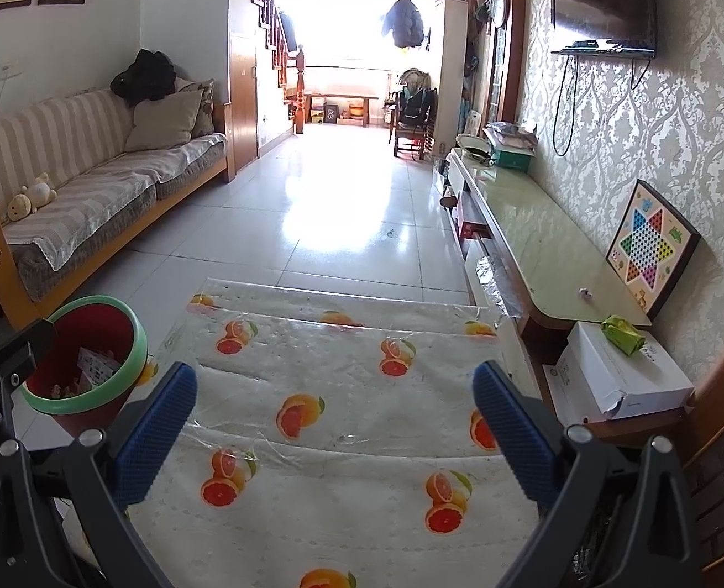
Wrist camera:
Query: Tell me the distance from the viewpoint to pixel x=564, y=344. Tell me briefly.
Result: The distance from the camera to pixel x=564, y=344 is 30.1 inches.
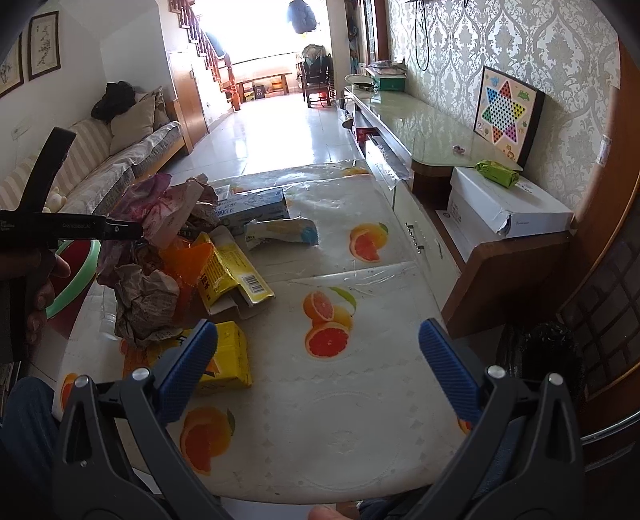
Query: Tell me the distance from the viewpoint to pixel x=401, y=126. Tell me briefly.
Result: The distance from the camera to pixel x=401, y=126 is 31.0 inches.
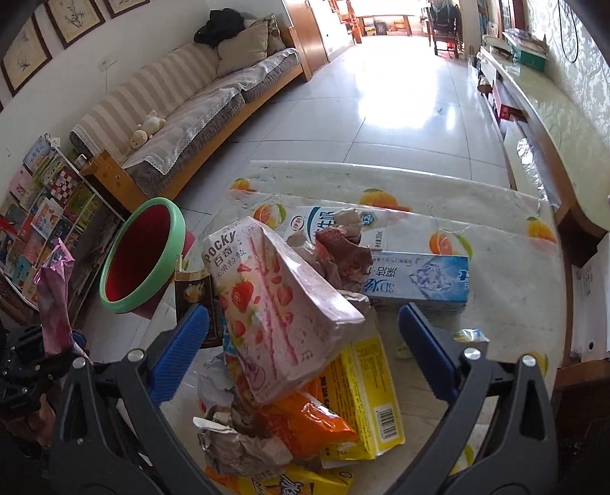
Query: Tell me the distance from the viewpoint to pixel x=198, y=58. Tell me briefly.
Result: The distance from the camera to pixel x=198, y=58 is 52.8 inches.
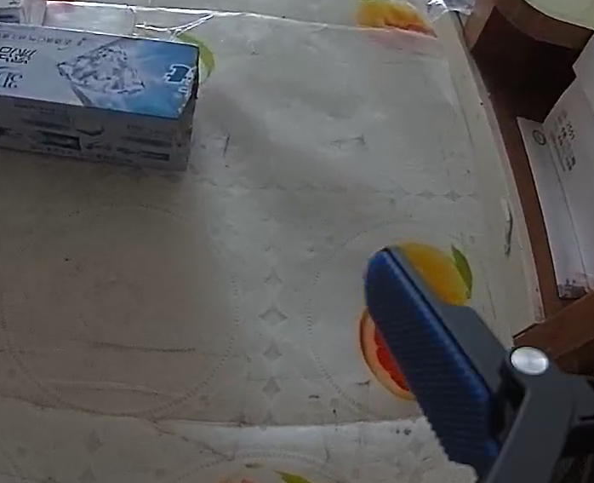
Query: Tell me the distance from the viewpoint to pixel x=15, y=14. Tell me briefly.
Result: The distance from the camera to pixel x=15, y=14 is 8.0 inches.
